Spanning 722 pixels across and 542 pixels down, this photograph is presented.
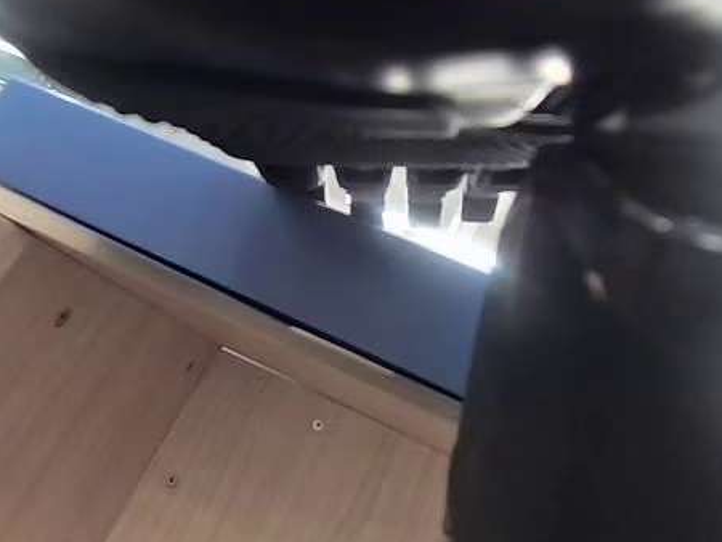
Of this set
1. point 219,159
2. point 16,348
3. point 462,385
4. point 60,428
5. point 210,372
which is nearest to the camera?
point 462,385

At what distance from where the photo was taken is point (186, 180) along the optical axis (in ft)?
0.521

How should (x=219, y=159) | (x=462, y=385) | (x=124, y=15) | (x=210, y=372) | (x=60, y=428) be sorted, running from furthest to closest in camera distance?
(x=210, y=372) > (x=60, y=428) > (x=219, y=159) > (x=462, y=385) > (x=124, y=15)

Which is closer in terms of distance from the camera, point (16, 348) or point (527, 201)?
point (527, 201)

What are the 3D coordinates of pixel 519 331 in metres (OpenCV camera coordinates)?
(0.020, 0.008, 0.059)

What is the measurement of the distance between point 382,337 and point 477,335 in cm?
6.4

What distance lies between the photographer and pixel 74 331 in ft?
1.067

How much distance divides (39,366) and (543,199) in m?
0.339

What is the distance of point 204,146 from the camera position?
0.520 ft

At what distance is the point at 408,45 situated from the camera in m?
0.051

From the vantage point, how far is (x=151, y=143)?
169mm

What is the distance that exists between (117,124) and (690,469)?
0.606ft

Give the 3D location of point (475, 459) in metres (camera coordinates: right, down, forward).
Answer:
(0.016, 0.026, 0.064)

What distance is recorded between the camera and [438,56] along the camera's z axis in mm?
52

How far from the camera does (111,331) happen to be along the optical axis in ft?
1.181

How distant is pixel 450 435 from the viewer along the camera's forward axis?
12.8 centimetres

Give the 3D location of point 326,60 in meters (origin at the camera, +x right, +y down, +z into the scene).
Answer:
(-0.004, -0.023, 0.051)

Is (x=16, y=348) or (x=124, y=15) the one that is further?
(x=16, y=348)

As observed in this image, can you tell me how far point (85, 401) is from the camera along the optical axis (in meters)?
0.372

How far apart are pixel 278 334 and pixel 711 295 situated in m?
0.122

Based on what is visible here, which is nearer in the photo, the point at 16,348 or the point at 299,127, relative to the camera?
the point at 299,127
